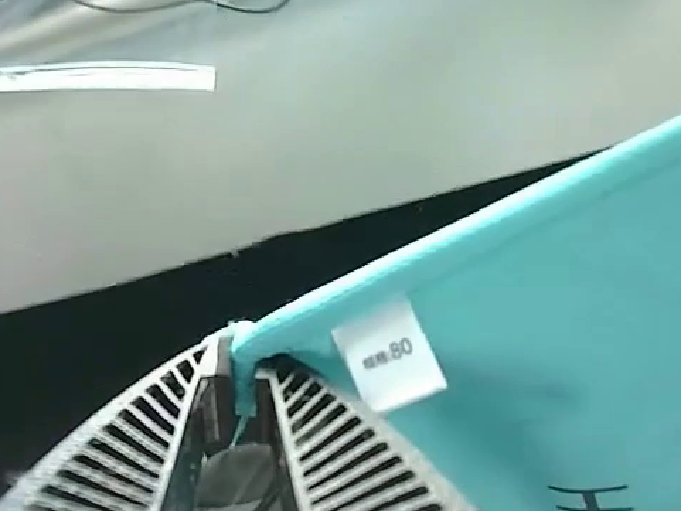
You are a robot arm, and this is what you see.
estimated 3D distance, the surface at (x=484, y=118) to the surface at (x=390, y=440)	39.6 centimeters
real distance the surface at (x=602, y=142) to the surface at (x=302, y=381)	43.4 centimeters
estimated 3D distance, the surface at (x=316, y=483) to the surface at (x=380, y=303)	4.5 centimeters
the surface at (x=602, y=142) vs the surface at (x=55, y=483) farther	The surface at (x=602, y=142)
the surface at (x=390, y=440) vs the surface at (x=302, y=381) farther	The surface at (x=302, y=381)
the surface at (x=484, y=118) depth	46.3 centimeters
